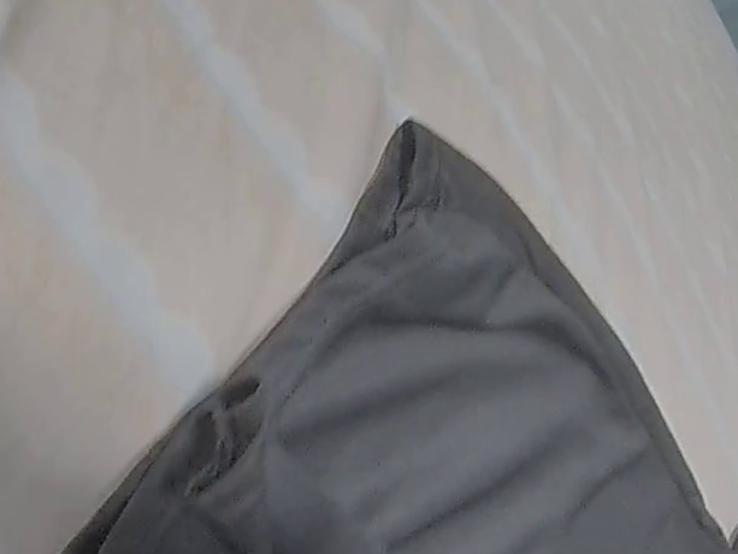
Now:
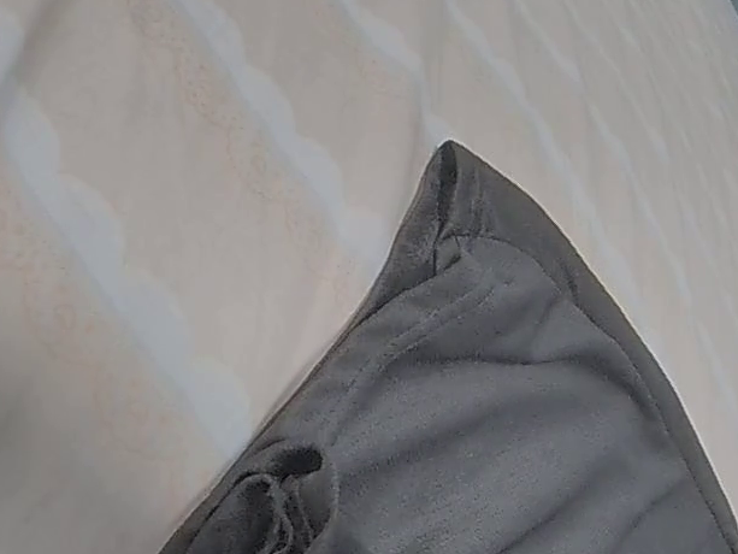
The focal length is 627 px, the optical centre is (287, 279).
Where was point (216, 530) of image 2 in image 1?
[170, 459]
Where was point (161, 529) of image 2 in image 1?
[131, 468]
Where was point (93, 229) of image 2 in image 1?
[70, 192]
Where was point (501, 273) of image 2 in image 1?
[455, 241]
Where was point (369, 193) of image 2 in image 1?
[331, 165]
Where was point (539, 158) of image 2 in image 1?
[502, 137]
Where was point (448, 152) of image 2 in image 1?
[408, 129]
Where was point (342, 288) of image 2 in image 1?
[304, 252]
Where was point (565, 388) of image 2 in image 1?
[523, 355]
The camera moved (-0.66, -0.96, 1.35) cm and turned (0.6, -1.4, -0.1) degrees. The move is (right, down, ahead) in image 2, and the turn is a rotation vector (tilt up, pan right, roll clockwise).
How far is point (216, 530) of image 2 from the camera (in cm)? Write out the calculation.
Same point in image 1: (170, 459)
Lens distortion: too large to triangulate
Estimated depth ≈ 14.5 cm
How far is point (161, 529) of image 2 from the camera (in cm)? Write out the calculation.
Same point in image 1: (131, 468)
Lens distortion: too large to triangulate
Estimated depth ≈ 14.4 cm
